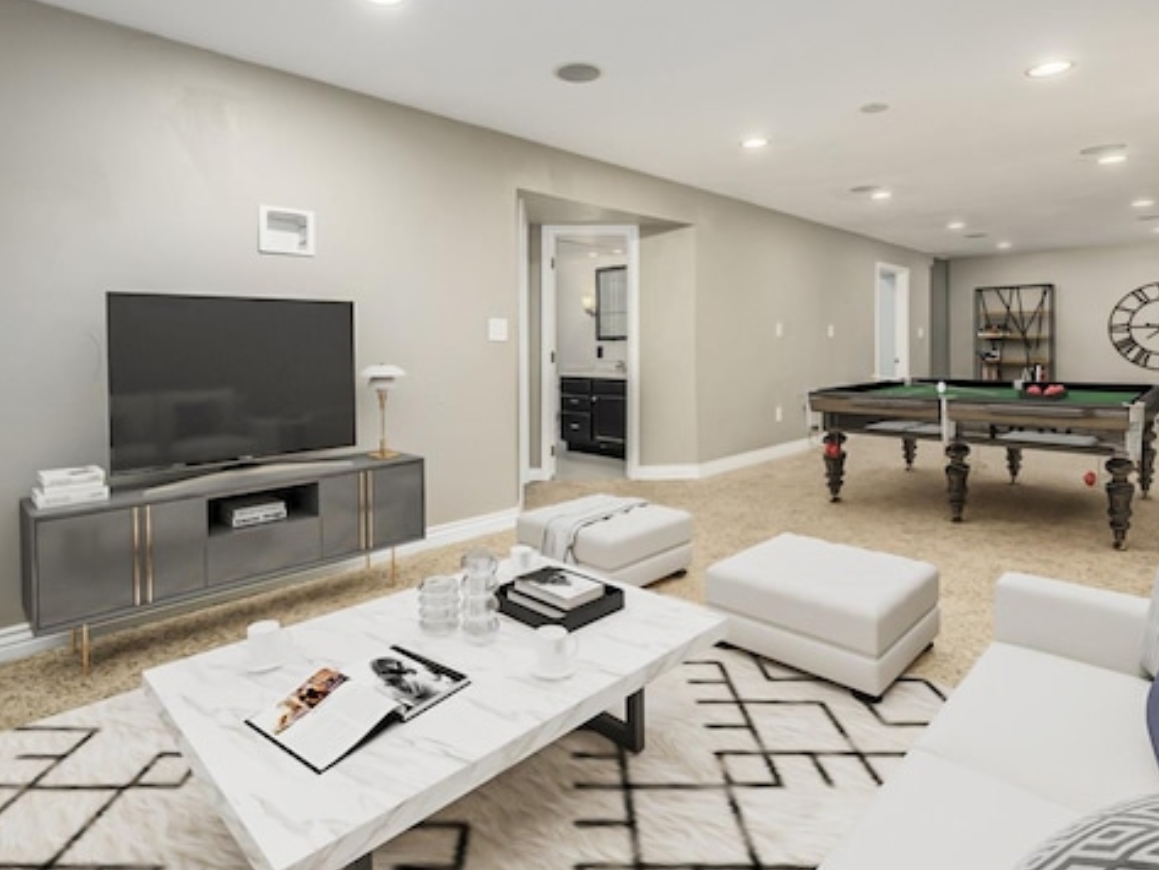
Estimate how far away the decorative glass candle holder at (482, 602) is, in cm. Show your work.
Edges: (480, 549), (479, 643)
Real size ~ 26.5 cm
Size in the image = sqrt((480 - 479)**2 + (643 - 549)**2) = 94 px
Focal length ~ 690 px
Depth = focal length * real size / size in the image = 690 * 26.5 / 94 = 194.5 cm
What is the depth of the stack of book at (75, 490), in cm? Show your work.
Edges: (30, 496), (108, 484)
Real size ~ 29.4 cm
Size in the image = sqrt((108 - 30)**2 + (496 - 484)**2) = 79 px
Depth = focal length * real size / size in the image = 690 * 29.4 / 79 = 256.8 cm
